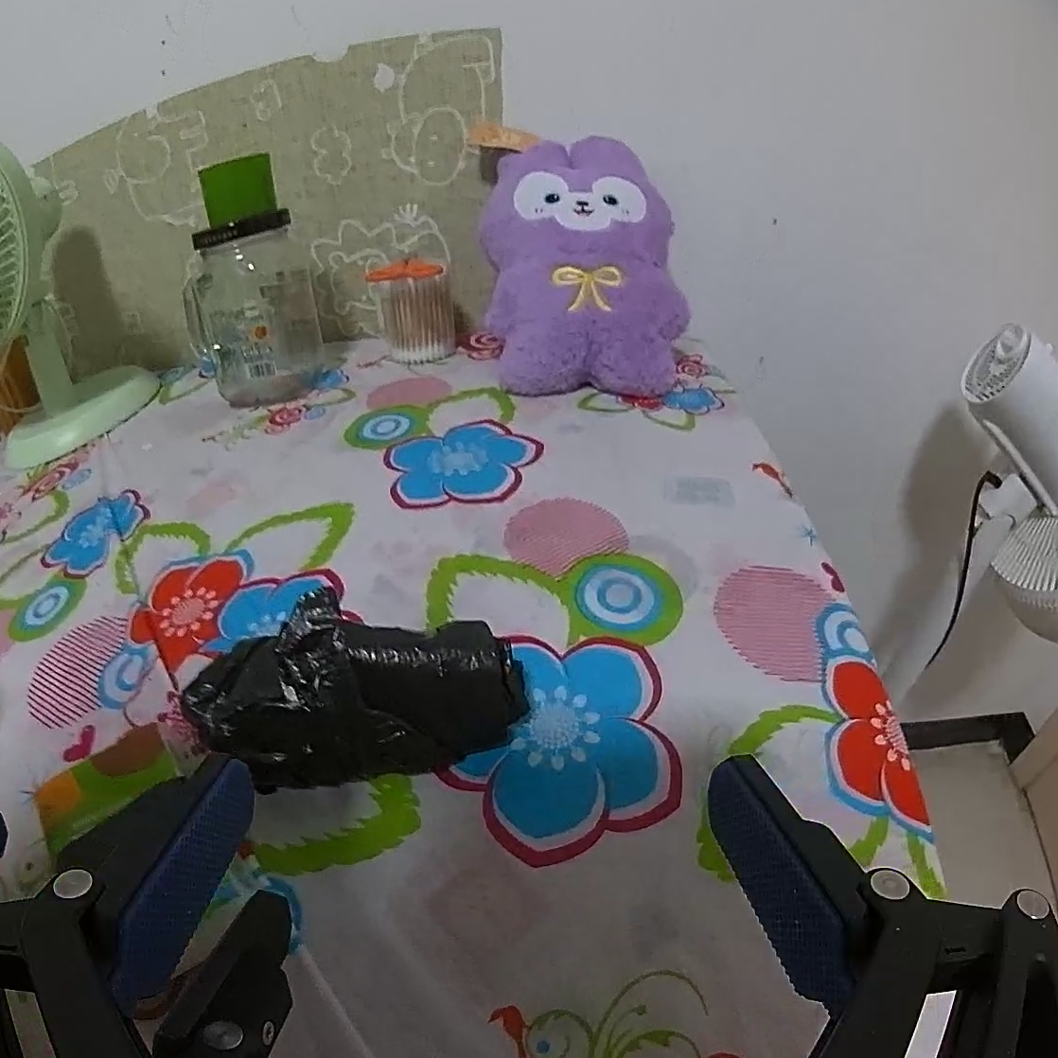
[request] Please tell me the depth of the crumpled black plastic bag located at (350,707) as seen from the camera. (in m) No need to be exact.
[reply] It's 0.16 metres away.
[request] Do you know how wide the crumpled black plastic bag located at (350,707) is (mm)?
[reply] My estimate is 50 millimetres.
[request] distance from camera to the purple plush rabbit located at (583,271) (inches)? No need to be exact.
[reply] I'd estimate 13 inches.
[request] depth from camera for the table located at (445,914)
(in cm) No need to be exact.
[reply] Depth: 14 centimetres.
